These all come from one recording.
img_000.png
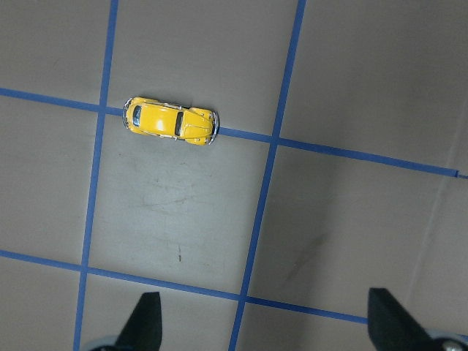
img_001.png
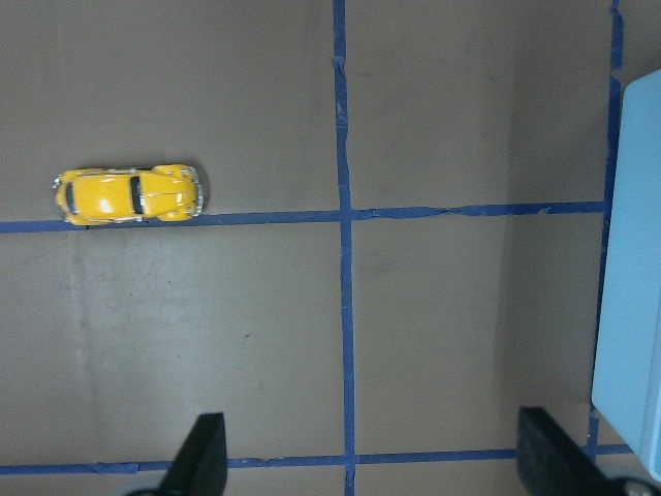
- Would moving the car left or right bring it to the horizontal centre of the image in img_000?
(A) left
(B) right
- (B) right
